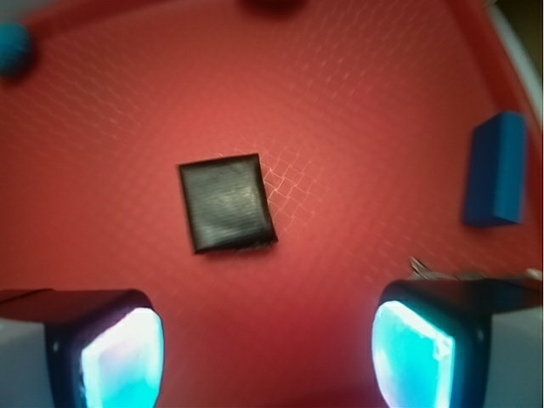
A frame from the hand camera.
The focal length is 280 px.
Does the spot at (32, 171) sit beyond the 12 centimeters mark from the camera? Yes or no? Yes.
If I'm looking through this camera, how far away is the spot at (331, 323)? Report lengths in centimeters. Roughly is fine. Approx. 16 centimeters.
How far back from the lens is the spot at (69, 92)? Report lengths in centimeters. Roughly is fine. Approx. 18 centimeters.
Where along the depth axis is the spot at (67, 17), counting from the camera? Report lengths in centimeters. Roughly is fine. Approx. 19 centimeters.
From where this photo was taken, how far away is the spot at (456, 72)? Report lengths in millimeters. Approx. 182 millimeters.
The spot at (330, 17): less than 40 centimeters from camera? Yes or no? Yes.
